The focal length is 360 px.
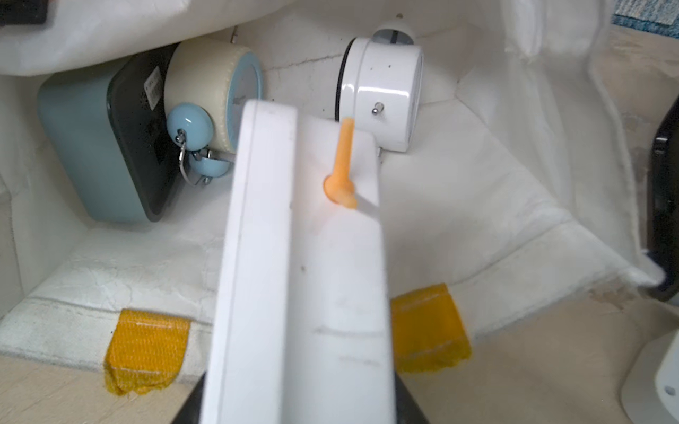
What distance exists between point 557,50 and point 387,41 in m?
0.174

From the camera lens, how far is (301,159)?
9.2cm

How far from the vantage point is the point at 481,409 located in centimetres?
20.8

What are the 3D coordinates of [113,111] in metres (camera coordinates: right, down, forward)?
(-0.127, -0.053, 0.184)

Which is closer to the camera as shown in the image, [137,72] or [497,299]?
[497,299]

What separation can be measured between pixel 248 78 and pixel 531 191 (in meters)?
0.214

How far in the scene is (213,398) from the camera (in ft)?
0.214

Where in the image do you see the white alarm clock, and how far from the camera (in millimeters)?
[385,93], 248 millimeters

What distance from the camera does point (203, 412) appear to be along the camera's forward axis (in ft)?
0.210

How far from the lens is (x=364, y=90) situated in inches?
9.80

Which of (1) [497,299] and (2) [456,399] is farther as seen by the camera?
(2) [456,399]

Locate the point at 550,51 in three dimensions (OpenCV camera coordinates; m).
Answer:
(0.072, -0.053, 0.132)

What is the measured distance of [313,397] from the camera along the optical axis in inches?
2.86

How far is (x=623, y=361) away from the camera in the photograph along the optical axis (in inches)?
8.76

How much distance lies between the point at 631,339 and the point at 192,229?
278mm

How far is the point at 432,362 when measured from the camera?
16.9 centimetres

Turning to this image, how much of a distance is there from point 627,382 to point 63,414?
1.028 feet

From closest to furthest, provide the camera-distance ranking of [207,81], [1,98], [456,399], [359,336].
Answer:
[359,336]
[1,98]
[456,399]
[207,81]
